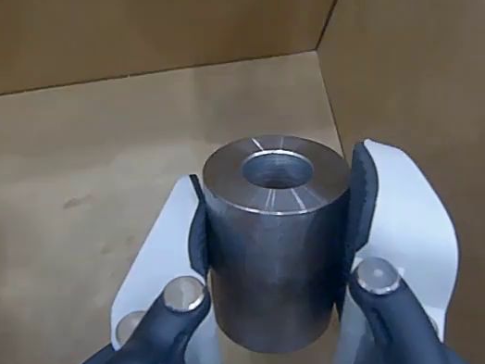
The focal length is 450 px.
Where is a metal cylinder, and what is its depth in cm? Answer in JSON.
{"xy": [276, 194], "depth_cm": 10.3}
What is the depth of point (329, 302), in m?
0.118
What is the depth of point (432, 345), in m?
0.074
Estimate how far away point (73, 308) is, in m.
0.202
